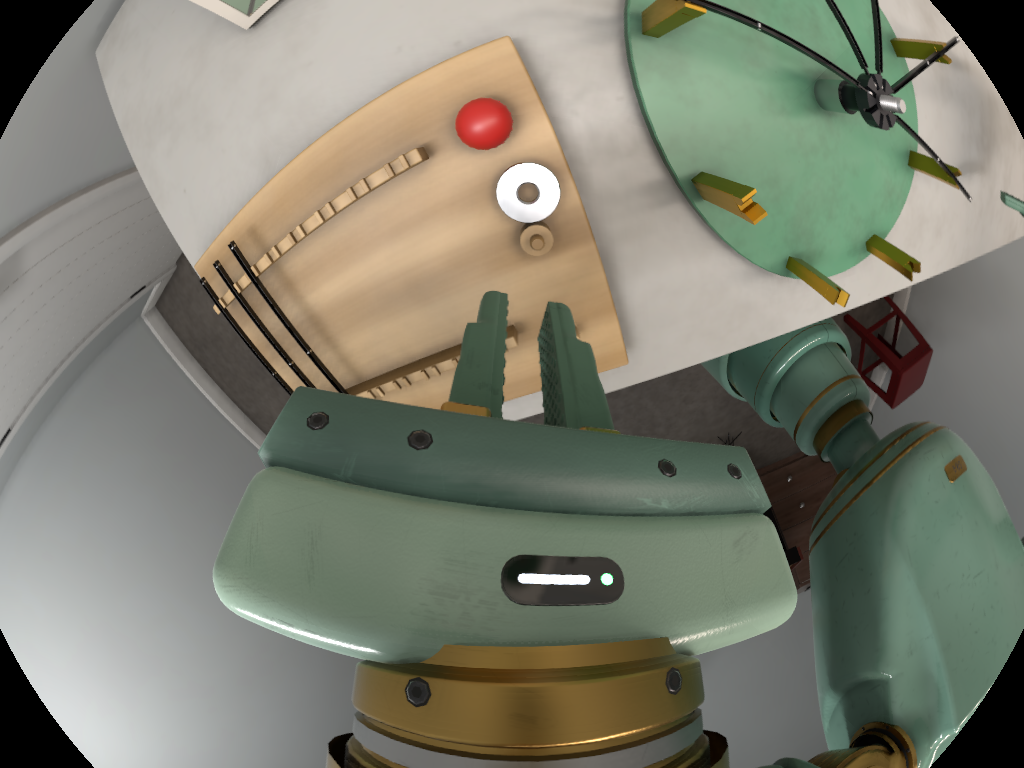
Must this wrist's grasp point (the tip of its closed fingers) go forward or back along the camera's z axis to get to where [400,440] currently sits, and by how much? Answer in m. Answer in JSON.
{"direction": "back", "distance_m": 0.090}

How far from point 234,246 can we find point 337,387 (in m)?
0.13

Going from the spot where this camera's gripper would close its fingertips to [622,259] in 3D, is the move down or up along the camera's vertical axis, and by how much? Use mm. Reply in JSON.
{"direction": "up", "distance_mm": 53}

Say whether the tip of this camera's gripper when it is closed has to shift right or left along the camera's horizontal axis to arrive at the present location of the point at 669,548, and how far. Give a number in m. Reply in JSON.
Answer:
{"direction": "right", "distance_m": 0.022}

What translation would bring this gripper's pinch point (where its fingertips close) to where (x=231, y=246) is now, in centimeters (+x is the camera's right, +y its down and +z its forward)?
(-19.0, -6.1, 0.9)

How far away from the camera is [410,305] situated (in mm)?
214

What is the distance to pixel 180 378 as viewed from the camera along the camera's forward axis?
1.15 meters

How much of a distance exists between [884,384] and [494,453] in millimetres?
2466

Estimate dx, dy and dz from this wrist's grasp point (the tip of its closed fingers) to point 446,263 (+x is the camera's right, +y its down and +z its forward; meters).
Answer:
(-0.045, -0.043, 0.046)

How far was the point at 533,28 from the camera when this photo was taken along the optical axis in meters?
0.11

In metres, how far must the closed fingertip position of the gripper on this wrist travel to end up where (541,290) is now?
0.07

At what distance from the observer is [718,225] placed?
7.00 inches

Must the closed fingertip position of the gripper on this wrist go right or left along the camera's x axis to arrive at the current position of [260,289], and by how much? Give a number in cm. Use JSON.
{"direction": "left", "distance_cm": 17.5}

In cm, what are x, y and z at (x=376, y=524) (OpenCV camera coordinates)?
(-2.0, 2.1, 4.5)

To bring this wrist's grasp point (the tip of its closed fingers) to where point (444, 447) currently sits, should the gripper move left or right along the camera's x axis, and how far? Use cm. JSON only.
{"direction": "left", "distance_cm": 1.7}

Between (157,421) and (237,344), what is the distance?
0.59m

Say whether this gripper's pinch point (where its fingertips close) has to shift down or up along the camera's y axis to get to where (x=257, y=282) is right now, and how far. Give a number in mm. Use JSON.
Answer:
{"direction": "up", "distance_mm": 37}

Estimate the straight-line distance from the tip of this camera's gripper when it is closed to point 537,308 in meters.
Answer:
0.07

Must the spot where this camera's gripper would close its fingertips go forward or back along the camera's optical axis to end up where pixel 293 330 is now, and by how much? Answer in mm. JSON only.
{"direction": "forward", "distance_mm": 53}

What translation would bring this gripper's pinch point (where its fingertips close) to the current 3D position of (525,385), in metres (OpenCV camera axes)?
(0.005, 0.031, 0.109)
